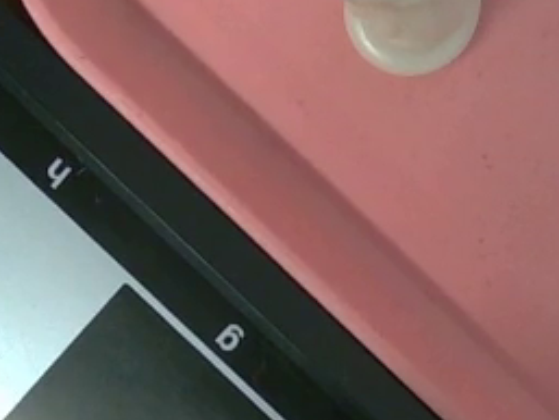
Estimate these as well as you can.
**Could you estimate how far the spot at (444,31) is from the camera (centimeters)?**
~11.4 centimeters.

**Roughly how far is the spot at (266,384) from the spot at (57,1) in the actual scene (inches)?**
~2.3 inches.

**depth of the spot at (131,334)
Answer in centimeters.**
~11.5 centimeters.

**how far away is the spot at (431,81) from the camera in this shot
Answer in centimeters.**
~12.2 centimeters.

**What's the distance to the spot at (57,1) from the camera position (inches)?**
~4.6 inches.

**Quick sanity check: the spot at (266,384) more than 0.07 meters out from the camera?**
Yep.

